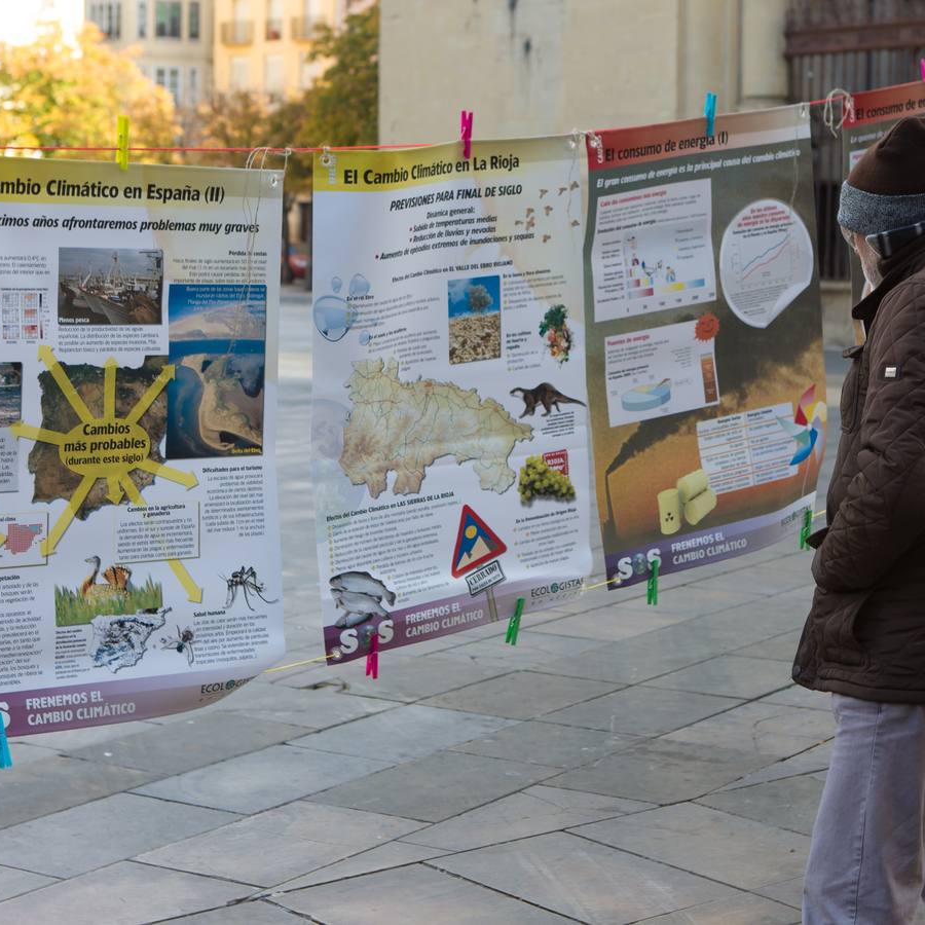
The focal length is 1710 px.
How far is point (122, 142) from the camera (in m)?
4.047
